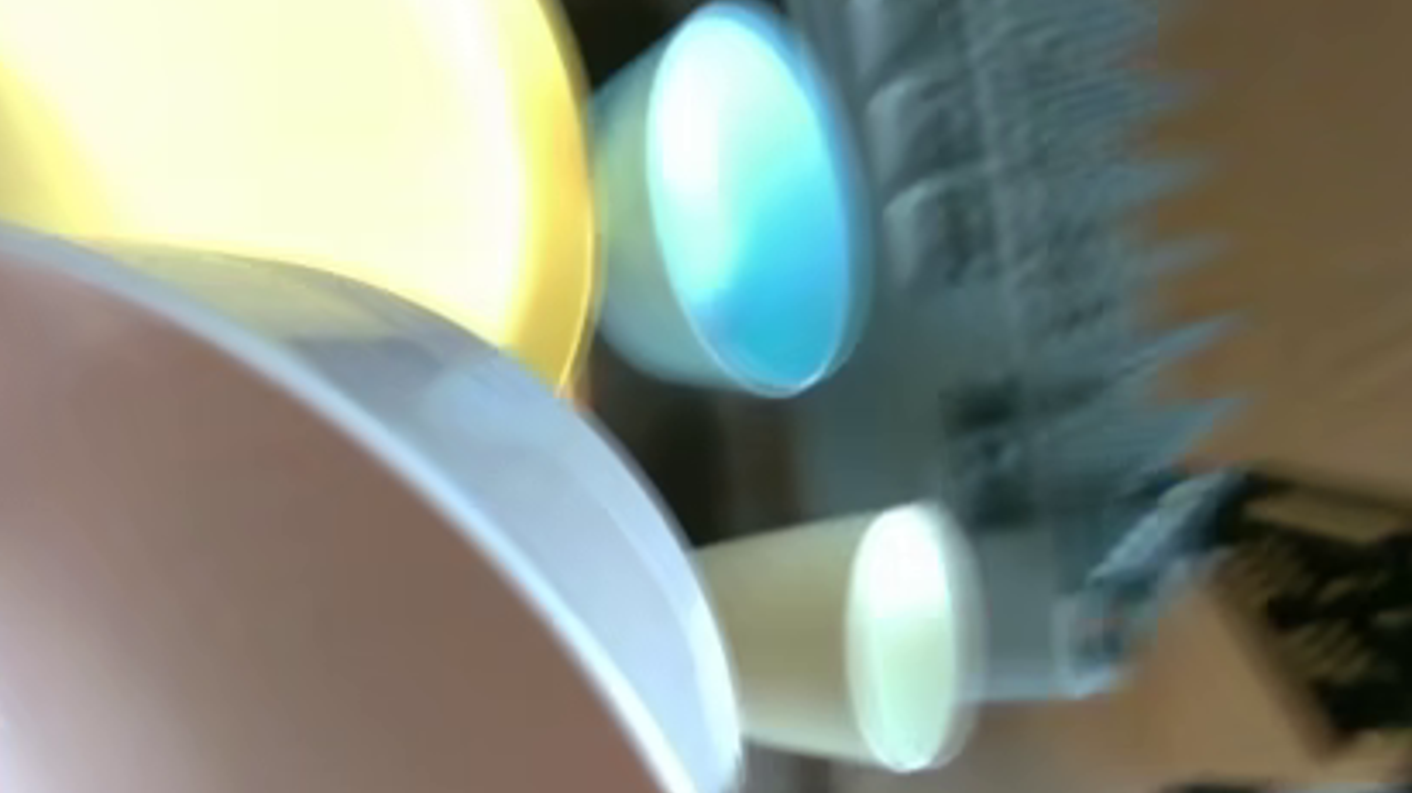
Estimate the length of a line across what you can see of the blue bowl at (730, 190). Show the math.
Actual size ~ 12.2 cm
Opposite edges: (722, 1), (738, 389)
Size in pixels = sqrt((738 - 722)**2 + (389 - 1)**2) = 388 px
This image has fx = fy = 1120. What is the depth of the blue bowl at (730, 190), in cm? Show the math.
Distance from the camera = focal length * actual size / size in pixels = 1120 * 12.2 / 388 = 35.2 cm
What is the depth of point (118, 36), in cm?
22.9
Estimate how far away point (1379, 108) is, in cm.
80.3
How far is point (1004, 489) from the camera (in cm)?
41.2
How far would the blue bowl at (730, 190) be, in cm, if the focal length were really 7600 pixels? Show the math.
Distance from the camera = focal length * actual size / size in pixels = 7600 * 12.2 / 388 = 239.0 cm
